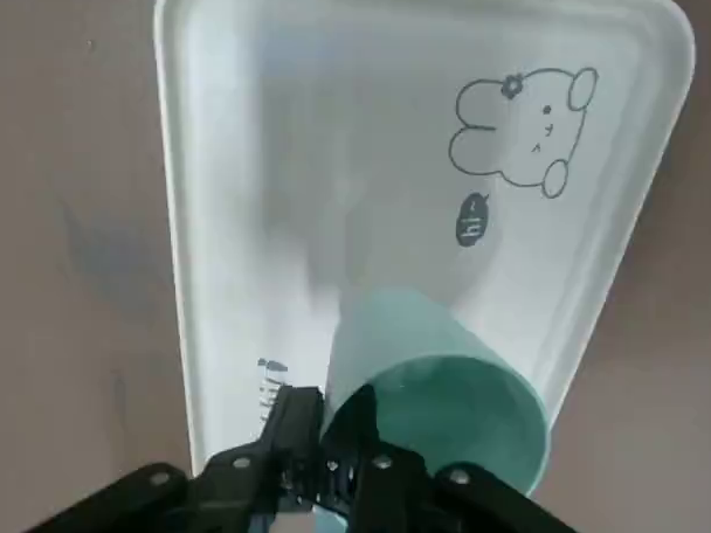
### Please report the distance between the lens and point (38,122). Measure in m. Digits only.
0.182

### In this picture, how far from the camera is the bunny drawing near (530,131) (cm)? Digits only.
20.6

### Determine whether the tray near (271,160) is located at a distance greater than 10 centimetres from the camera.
yes

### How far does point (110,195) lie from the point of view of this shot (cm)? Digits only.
19.8

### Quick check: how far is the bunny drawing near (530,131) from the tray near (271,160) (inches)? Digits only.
4.6

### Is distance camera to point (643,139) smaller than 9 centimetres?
no

